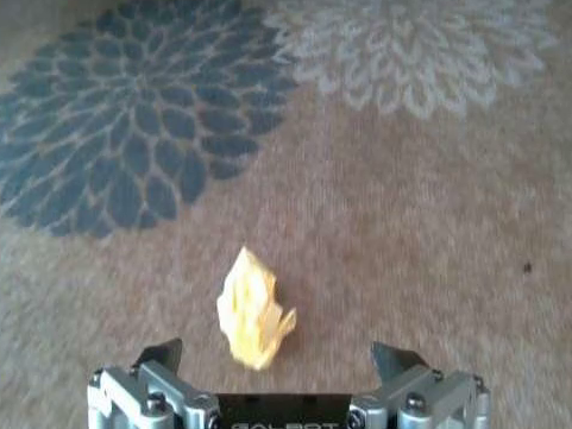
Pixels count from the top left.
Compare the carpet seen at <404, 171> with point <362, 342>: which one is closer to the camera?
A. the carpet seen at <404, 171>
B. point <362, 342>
B.
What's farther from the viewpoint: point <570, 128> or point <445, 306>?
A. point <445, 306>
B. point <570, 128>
B.
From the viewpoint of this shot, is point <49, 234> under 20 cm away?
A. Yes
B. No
B.
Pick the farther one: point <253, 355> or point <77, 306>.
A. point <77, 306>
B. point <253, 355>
A.
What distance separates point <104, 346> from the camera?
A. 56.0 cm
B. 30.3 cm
B.
